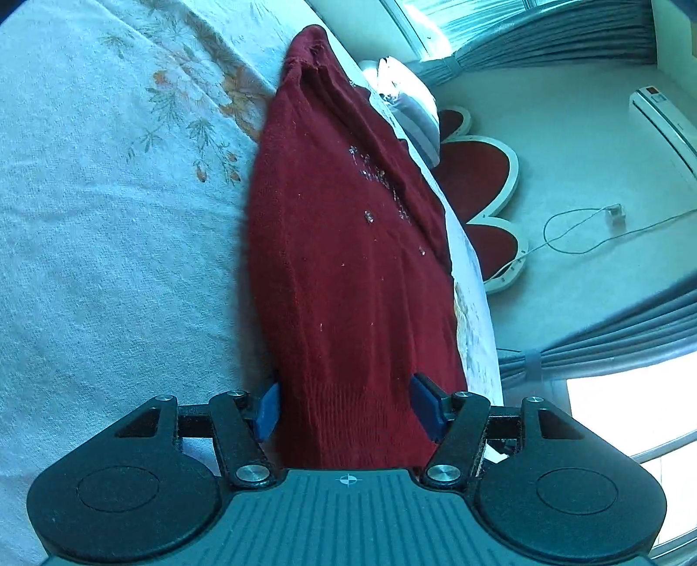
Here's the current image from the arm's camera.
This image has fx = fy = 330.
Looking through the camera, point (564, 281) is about 123 cm away.
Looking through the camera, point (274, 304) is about 14 cm away.
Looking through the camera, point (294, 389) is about 13 cm away.
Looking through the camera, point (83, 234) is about 8 cm away.
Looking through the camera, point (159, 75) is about 12 cm away.
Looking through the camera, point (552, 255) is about 130 cm away.
